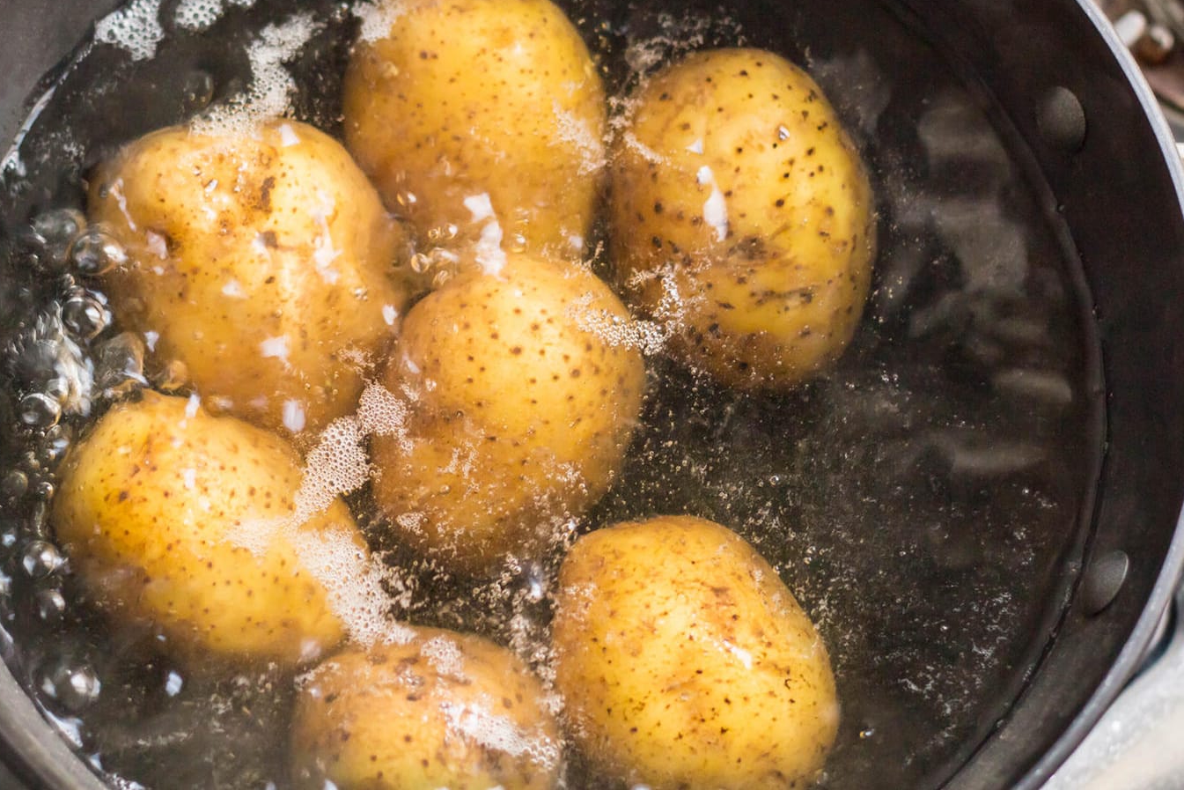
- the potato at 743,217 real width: 61 mm
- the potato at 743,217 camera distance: 349 mm
